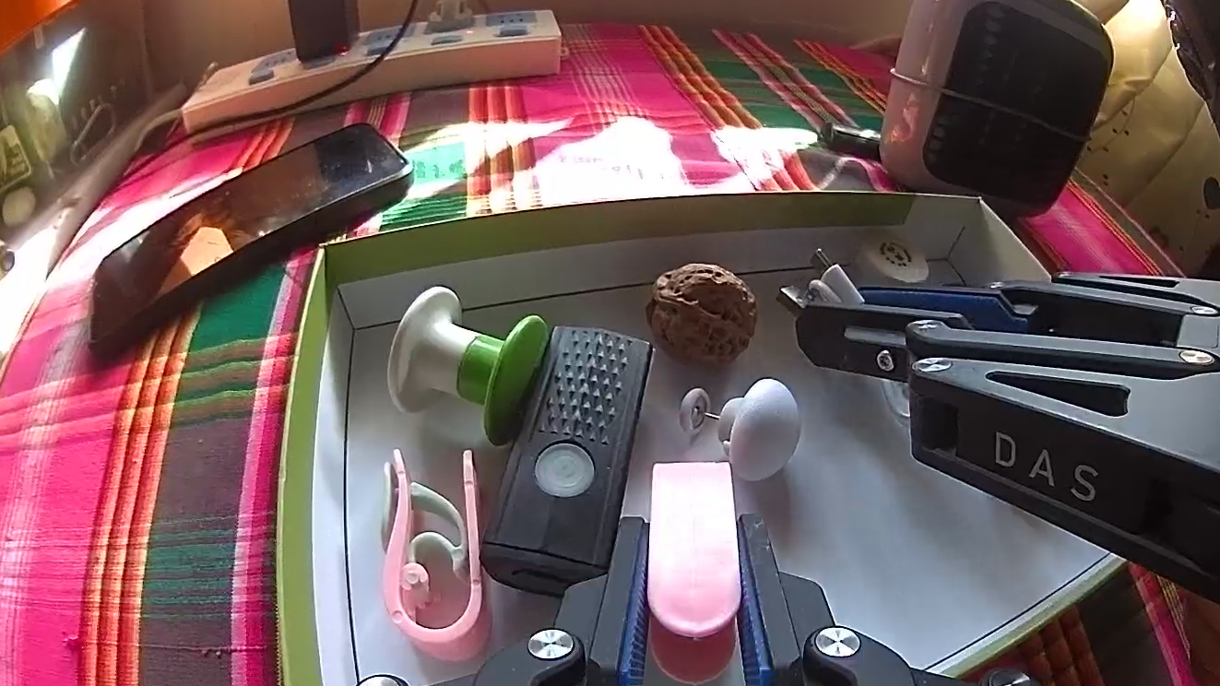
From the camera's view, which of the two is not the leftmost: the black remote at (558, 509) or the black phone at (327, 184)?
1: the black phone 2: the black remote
2
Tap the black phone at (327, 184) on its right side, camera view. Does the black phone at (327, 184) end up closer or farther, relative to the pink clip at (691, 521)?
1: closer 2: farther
2
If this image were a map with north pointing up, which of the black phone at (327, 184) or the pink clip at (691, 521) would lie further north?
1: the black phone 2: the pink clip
1
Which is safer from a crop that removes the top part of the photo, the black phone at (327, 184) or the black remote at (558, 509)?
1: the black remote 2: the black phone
1
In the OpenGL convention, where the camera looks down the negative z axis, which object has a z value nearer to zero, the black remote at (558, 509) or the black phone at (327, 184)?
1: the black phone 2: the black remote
2
